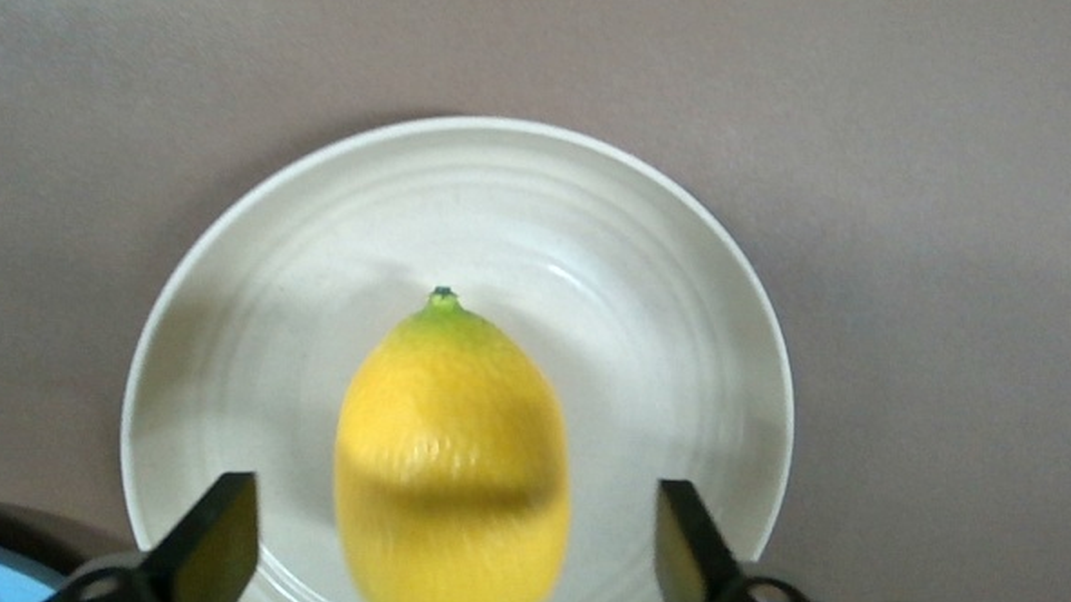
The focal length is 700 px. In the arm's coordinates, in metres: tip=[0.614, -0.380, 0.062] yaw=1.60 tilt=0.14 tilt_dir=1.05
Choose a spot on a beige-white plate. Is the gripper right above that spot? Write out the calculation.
Beige-white plate: at (642, 278)
Spot straight below the gripper: (458, 514)
Gap right in the picture ≈ 0.061 m
Gap up in the picture ≈ 0.043 m
Picture right, in the arm's axes = (cos(yaw), sin(yaw)) = (cos(1.60), sin(1.60)) = (-0.029, 1.000)
Picture up, in the arm's axes = (-sin(yaw), cos(yaw)) = (-1.000, -0.029)
Move = gap right × picture right + gap up × picture up = 0.061 × (-0.029, 1.000) + 0.043 × (-1.000, -0.029) = (-0.045, 0.060) m
Goal = tip + move = (0.614, -0.380) + (-0.045, 0.060) = (0.569, -0.320) m
Distance to move = √((-0.045)² + 0.060²) = 0.075 m
Lined up (within 0.02 m)? 0.075 ≥ 0.02, so no
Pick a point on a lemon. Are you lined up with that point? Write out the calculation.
Lemon: at (452, 468)
Spot straight below the gripper: (458, 514)
Gap right in the picture ≈ -0.001 m
Gap up in the picture ≈ 0.012 m
Picture right, in the arm's axes = (cos(yaw), sin(yaw)) = (cos(1.60), sin(1.60)) = (-0.029, 1.000)
Picture up, in the arm's axes = (-sin(yaw), cos(yaw)) = (-1.000, -0.029)
Move = gap right × picture right + gap up × picture up = -0.001 × (-0.029, 1.000) + 0.012 × (-1.000, -0.029) = (-0.012, -0.001) m
Goal = tip + move = (0.614, -0.380) + (-0.012, -0.001) = (0.602, -0.381) m
Distance to move = √((-0.012)² + (-0.001)²) = 0.012 m
Lined up (within 0.02 m)? 0.012 < 0.02, so yes
